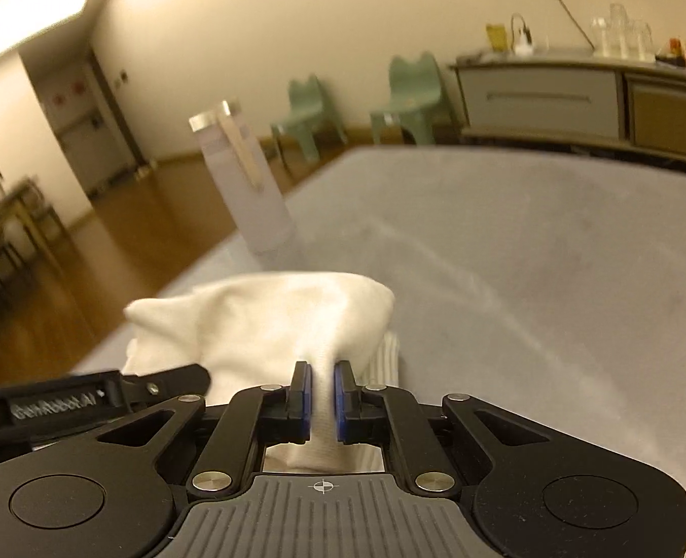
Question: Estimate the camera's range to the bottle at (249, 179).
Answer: It's roughly 0.38m from the lens.

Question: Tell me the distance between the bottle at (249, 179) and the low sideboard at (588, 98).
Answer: My estimate is 1.17m.

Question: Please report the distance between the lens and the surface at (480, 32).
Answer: Depth: 1.31m.

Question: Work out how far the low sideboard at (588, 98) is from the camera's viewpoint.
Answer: Roughly 0.94m.

